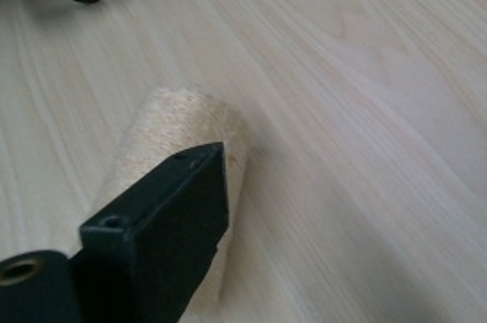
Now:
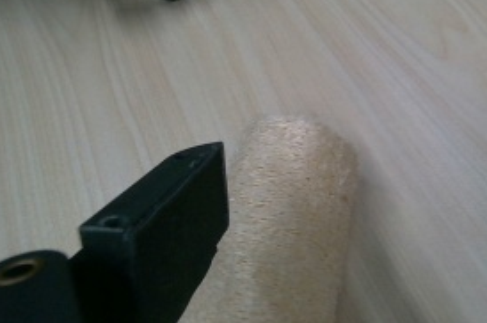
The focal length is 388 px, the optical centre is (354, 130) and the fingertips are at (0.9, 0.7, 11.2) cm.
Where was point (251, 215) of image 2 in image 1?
[134, 172]
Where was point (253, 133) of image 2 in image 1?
[143, 105]
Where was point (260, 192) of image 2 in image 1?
[142, 151]
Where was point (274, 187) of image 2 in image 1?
[155, 146]
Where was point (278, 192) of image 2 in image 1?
[158, 150]
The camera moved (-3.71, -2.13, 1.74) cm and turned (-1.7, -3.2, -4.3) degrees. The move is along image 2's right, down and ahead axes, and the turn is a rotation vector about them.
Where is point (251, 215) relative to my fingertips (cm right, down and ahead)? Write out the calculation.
Same point in image 1: (134, 172)
Lens distortion: small
Without the rotation = (134, 172) rotated by (1.7, 3.2, 4.3) degrees = (160, 144)
Shift in x = 160 − 251 = -91 px
Pixels from centre = 160 − 354 = -194 px
Depth = (focal length × move right − pixels from centre × move ahead) / shift = (388 × (-3.71) − (-194) × 1.74) / (-91) = (-1439.48 − (-337.56)) / (-91) = -1101.92 / (-91) = 12.1 cm
Right of the camera = (x − centre x) × depth / focal length = (251 − 354) × 12.1 / 388 = -3.2 cm
Down from the camera = (y − centre y) × depth / focal length = (215 − 130) × 12.1 / 388 = 2.7 cm
Offset = (right, down, depth) − fingertips = (-3.2, 2.7, 12.1) − (0.9, 0.7, 11.2) = (-4.1, 2.0, 0.9) cm
Would the fingertips close on that exact spot? no
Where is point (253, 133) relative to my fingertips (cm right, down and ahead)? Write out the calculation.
Same point in image 1: (143, 105)
Lens distortion: small
Without the rotation = (143, 105) rotated by (1.7, 3.2, 4.3) degrees = (173, 80)
Shift in x = 173 − 253 = -80 px
Pixels from centre = 173 − 354 = -181 px
Depth = (focal length × move right − pixels from centre × move ahead) / shift = (388 × (-3.71) − (-181) × 1.74) / (-80) = (-1439.48 − (-314.94)) / (-80) = -1124.54 / (-80) = 14.1 cm
Right of the camera = (x − centre x) × depth / focal length = (253 − 354) × 14.1 / 388 = -3.7 cm
Down from the camera = (y − centre y) × depth / focal length = (133 − 130) × 14.1 / 388 = 0.1 cm
Offset = (right, down, depth) − fingertips = (-3.7, 0.1, 14.1) − (0.9, 0.7, 11.2) = (-4.6, -0.6, 2.9) cm
Would the fingertips close on that exact spot? no
